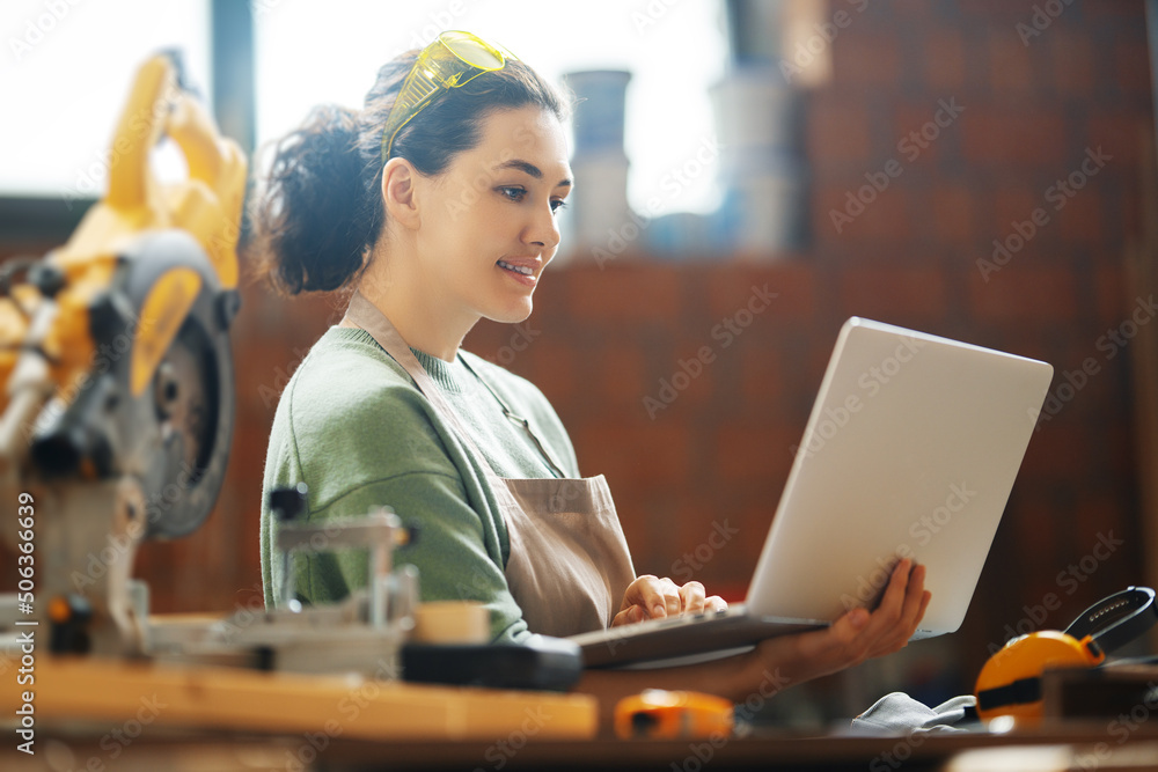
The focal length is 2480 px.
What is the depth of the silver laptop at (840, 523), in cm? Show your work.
Edge pixels: (895, 325), (601, 669)
Actual span ≈ 32.5 cm
Span in the image = √((895 − 601)² + (669 − 325)²) = 453 px
Distance = focal length × actual span / span in the image = 2480 × 32.5 / 453 = 177.9 cm
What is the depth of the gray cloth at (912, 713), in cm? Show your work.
Edge pixels: (852, 719), (963, 719)
Actual span ≈ 8.6 cm
Span in the image = 963 − 852 = 111 px
Distance = focal length × actual span / span in the image = 2480 × 8.6 / 111 = 192.1 cm
